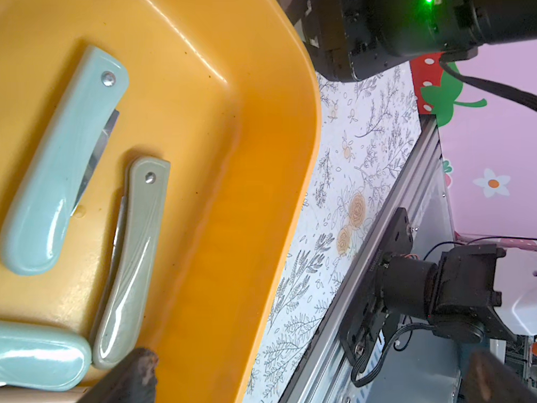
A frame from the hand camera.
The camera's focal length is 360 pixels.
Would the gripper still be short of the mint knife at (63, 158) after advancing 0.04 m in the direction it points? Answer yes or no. Yes
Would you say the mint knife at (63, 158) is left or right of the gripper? Left
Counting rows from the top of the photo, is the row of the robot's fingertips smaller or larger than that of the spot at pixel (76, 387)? Smaller
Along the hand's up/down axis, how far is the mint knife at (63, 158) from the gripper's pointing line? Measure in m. 0.017 m up
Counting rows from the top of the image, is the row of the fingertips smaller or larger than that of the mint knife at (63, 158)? Larger
